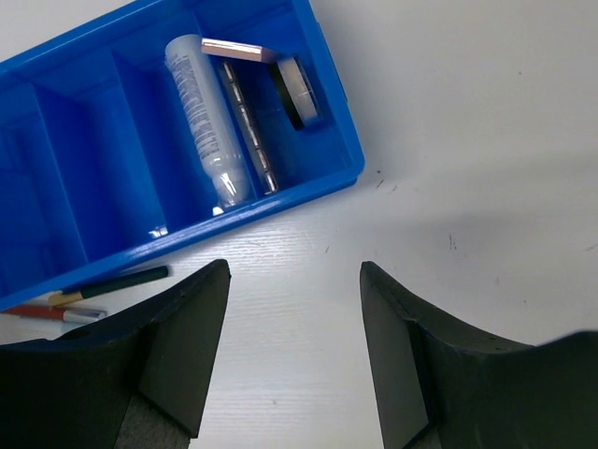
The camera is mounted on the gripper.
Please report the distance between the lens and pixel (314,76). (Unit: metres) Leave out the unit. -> 0.334
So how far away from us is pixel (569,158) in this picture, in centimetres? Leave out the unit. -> 33.0
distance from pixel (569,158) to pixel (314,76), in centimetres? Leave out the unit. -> 24.4
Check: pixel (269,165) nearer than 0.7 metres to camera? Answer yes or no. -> Yes.
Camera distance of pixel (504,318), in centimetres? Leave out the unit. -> 33.6
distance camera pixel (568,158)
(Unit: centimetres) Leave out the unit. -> 33.0
